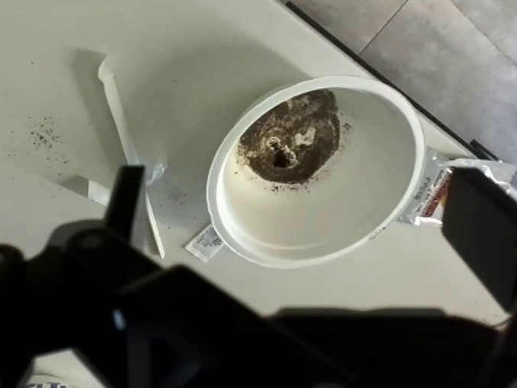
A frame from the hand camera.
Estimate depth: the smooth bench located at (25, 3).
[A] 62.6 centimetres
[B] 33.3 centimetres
[B]
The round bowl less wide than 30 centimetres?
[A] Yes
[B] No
[A]
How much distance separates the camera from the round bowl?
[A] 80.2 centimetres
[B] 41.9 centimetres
[B]
